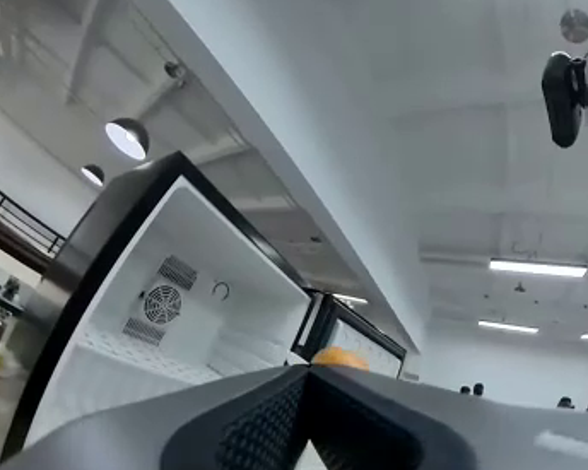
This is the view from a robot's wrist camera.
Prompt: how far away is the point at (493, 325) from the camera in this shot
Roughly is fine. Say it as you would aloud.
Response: fifteen feet

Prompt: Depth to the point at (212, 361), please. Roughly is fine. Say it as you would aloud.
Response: two feet

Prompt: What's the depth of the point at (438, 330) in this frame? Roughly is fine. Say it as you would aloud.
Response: eighteen feet

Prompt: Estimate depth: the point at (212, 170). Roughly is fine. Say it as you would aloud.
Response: sixteen feet

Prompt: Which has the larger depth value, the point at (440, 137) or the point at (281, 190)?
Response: the point at (281, 190)

